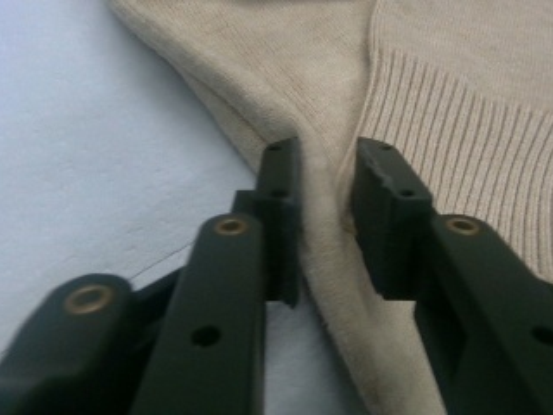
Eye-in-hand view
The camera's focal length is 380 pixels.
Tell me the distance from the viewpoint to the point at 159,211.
~10.7 cm.
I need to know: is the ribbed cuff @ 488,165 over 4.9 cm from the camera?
Yes.
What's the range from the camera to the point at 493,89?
~12.7 cm.
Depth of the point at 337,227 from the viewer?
~9.5 cm.
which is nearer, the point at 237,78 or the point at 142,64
The point at 237,78.
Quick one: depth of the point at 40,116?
~11.4 cm.
